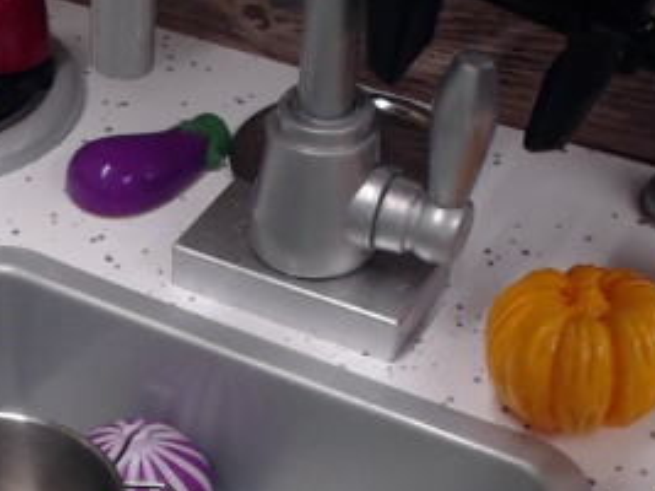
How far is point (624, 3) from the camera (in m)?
0.42
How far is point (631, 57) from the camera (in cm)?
43.1
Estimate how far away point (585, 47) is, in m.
0.43
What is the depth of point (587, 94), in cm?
43.8
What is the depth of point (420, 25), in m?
0.48
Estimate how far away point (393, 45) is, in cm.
46.8
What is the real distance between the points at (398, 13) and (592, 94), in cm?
6.4
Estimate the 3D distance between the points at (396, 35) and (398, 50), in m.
0.009
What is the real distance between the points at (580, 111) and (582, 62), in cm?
1.8
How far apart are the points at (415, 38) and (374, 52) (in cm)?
1.7
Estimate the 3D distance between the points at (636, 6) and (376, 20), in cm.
8.0
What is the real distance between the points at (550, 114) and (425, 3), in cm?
5.6
